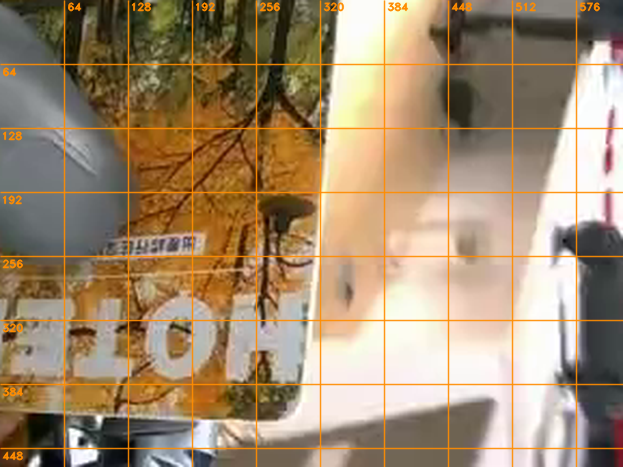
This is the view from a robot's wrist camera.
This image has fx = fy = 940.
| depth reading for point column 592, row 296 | 92.6 cm |
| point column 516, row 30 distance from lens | 188.0 cm |
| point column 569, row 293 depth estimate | 94.0 cm |
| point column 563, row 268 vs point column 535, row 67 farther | Point column 535, row 67 |
